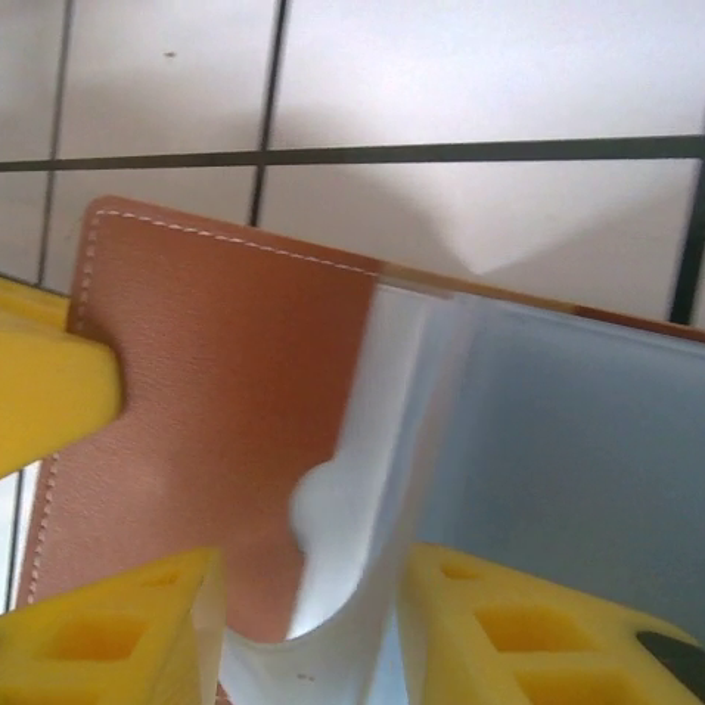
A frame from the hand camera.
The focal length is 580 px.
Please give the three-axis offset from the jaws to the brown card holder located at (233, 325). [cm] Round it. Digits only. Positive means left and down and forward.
1, -3, 3
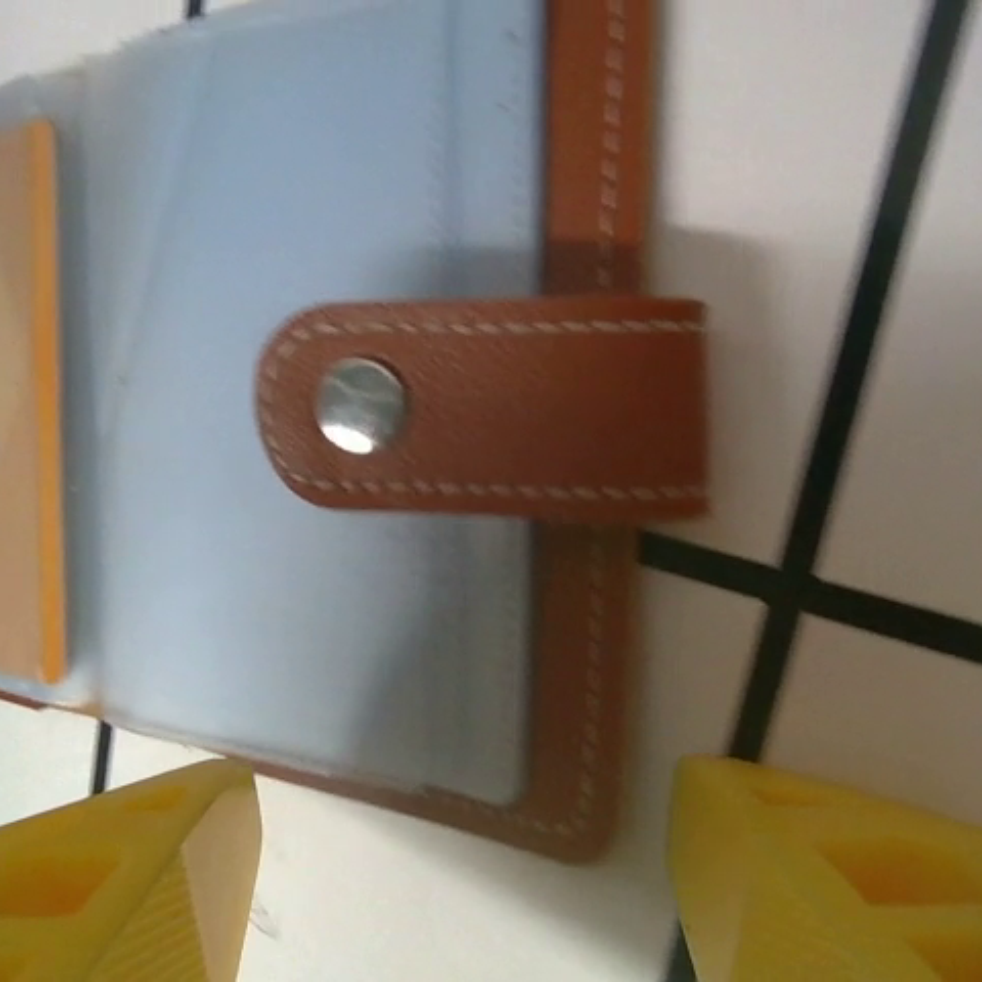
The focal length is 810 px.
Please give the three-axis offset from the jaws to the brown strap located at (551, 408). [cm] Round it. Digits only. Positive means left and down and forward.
-1, -5, 1
